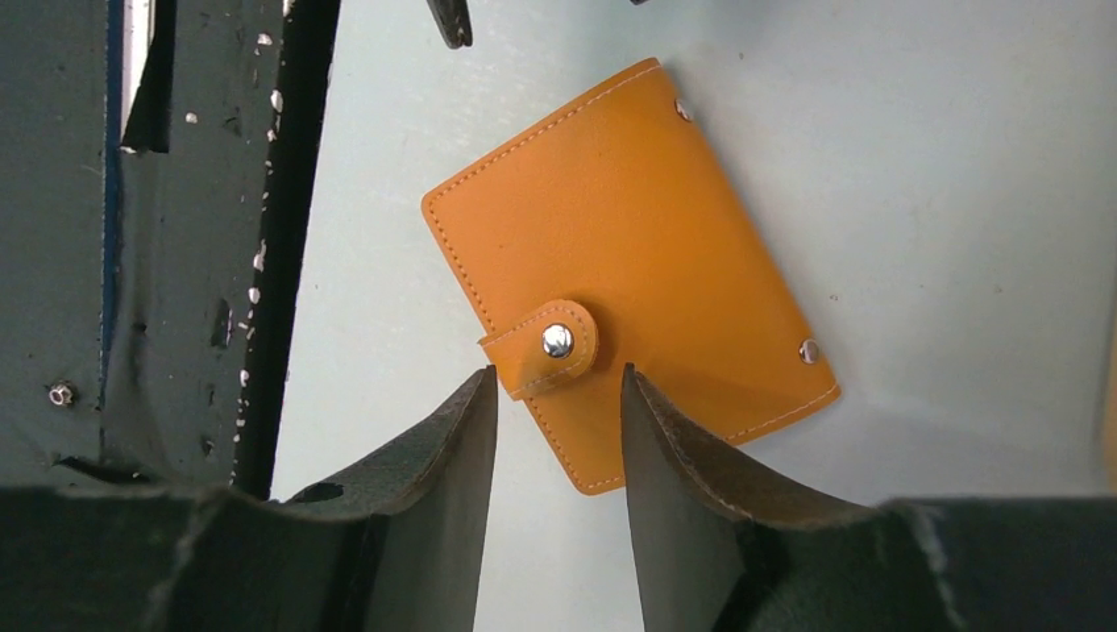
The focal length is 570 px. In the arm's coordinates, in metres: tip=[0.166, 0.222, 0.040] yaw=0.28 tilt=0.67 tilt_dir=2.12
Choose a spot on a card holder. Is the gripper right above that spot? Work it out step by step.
Card holder: at (614, 266)
Where the gripper would land: (563, 369)
Gap right in the image: about 0.012 m
Gap up in the image: about 0.029 m
Image right, in the arm's axes = (cos(yaw), sin(yaw)) = (cos(0.28), sin(0.28)) = (0.961, 0.276)
Image up, in the arm's axes = (-sin(yaw), cos(yaw)) = (-0.276, 0.961)
Move = gap right * image right + gap up * image up = 0.012 * (0.961, 0.276) + 0.029 * (-0.276, 0.961) = (0.004, 0.031) m
New position = tip + move = (0.166, 0.222) + (0.004, 0.031) = (0.170, 0.253) m
Distance to move = sqrt(0.004^2 + 0.031^2) = 0.031 m
Lined up (within 0.02 m)? 0.031 >= 0.02, so no
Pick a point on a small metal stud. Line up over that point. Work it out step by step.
Small metal stud: at (556, 335)
Where the gripper would land: (563, 369)
Gap right in the image: about -0.002 m
Gap up in the image: about 0.010 m
Image right, in the arm's axes = (cos(yaw), sin(yaw)) = (cos(0.28), sin(0.28)) = (0.961, 0.276)
Image up, in the arm's axes = (-sin(yaw), cos(yaw)) = (-0.276, 0.961)
Move = gap right * image right + gap up * image up = -0.002 * (0.961, 0.276) + 0.010 * (-0.276, 0.961) = (-0.005, 0.009) m
New position = tip + move = (0.166, 0.222) + (-0.005, 0.009) = (0.161, 0.231) m
Distance to move = sqrt((-0.005)^2 + 0.009^2) = 0.010 m
Lined up to begin with (within 0.02 m)? 0.010 < 0.02, so yes
